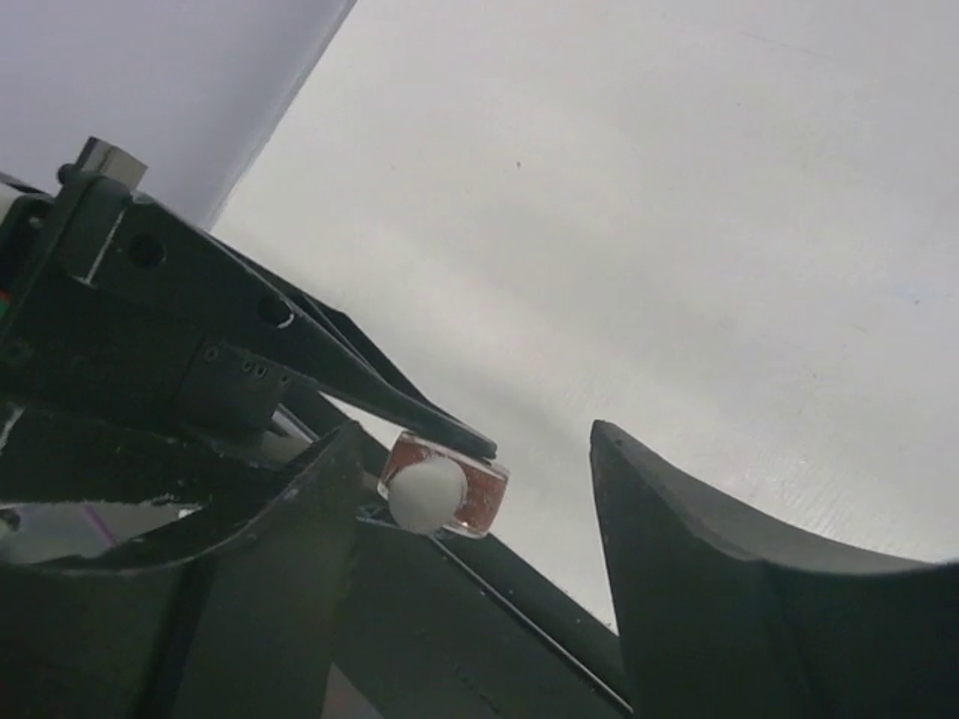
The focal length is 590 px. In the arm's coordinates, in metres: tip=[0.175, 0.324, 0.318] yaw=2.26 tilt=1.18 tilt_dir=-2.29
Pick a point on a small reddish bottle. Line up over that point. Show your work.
Small reddish bottle: at (487, 480)
Going straight down, the gripper lands at: (635, 492)
Error right in the picture ~ -0.006 m
Error up in the picture ~ -0.009 m, ignoring height (the point only appears above the landing spot because of the viewpoint)
Picture right, in the arm's axes = (cos(yaw), sin(yaw)) = (cos(2.26), sin(2.26)) = (-0.636, 0.772)
Picture up, in the arm's axes = (-sin(yaw), cos(yaw)) = (-0.772, -0.636)
Move = error right * picture right + error up * picture up = -0.006 * (-0.636, 0.772) + (-0.009) * (-0.772, -0.636) = (0.011, 0.001) m
New position = tip + move = (0.175, 0.324) + (0.011, 0.001) = (0.186, 0.325) m
Length of the move = sqrt(0.011**2 + 0.001**2) = 0.011 m
Lined up already (within 0.02 m)? 0.011 < 0.02, so yes
